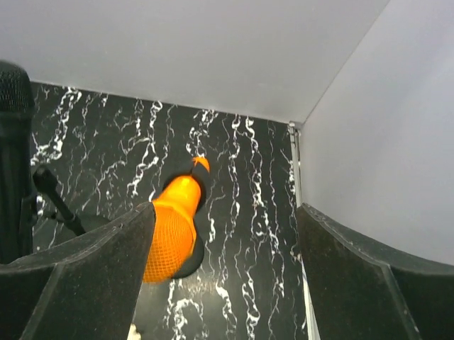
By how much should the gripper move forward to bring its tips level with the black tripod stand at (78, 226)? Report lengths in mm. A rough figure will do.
It's 152 mm.
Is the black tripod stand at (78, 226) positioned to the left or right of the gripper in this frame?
Left, I think.
